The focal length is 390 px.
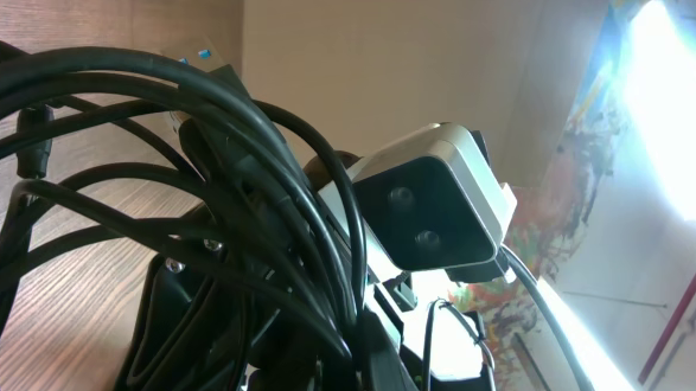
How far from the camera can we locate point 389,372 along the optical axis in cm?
6.3

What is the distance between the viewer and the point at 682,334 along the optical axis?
2323 mm

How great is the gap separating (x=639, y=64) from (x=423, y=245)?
2.62m

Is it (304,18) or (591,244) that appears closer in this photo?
(304,18)

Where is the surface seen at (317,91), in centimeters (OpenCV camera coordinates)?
(-7.1, -23.9, 88.3)

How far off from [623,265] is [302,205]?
321.2 cm

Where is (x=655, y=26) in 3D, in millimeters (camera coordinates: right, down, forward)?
(1591, -876, 1984)

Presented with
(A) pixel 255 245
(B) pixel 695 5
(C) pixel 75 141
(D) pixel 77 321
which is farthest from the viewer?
(B) pixel 695 5

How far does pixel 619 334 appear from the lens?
2.72 metres

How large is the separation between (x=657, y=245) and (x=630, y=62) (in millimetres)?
1145

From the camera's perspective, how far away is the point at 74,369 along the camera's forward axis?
1.270 feet

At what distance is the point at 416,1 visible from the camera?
807 millimetres

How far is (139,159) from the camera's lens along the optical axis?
46.4 centimetres

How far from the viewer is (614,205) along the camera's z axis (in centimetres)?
263.6

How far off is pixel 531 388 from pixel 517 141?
9.280 feet

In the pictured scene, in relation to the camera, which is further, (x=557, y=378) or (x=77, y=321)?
(x=557, y=378)

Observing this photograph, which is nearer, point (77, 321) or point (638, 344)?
point (77, 321)

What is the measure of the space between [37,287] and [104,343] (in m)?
0.15

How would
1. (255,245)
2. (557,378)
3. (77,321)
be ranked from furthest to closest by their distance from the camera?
1. (557,378)
2. (77,321)
3. (255,245)

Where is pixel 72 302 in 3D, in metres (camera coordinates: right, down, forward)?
(-0.269, 0.105, 0.370)

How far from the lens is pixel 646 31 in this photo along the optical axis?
2.03 metres

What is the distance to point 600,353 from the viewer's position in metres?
2.65

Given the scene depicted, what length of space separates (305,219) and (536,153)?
1.00m
